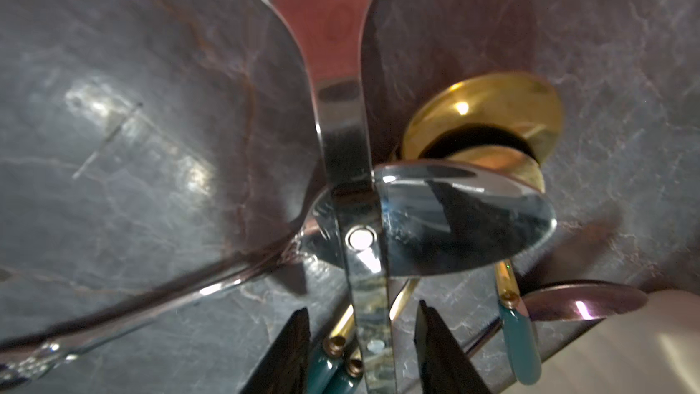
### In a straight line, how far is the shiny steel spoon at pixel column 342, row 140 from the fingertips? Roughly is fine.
6 centimetres

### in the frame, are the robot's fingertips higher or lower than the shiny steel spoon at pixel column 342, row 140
lower

